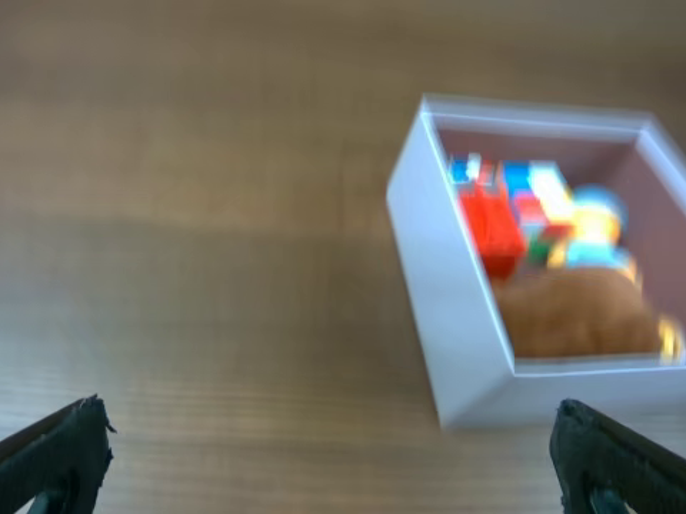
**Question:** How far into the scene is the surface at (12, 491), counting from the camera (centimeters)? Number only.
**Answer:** 6.7

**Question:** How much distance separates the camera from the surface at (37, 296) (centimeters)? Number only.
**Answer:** 27.6

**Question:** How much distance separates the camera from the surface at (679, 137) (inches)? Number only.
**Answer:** 19.9

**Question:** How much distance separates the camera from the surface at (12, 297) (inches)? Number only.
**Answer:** 10.7

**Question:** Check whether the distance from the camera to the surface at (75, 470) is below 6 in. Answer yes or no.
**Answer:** Yes.

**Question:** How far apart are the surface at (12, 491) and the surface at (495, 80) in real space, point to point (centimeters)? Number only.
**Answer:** 53.0

